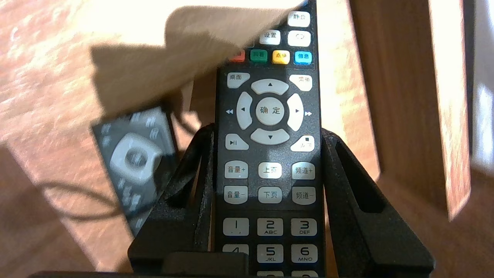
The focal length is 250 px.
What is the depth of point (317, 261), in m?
0.091
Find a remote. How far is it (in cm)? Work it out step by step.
Position in the image: (268, 182)
Edges: (215, 140), (320, 138)
Apparent span = sqrt((320 - 215)^2 + (140 - 138)^2) = 105 px
Actual span: about 4.0 cm
Depth = focal length * actual span / apparent span = 250 * 4.0 / 105 = 9.5 cm
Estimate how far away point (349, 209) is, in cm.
6.9
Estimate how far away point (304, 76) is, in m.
0.097
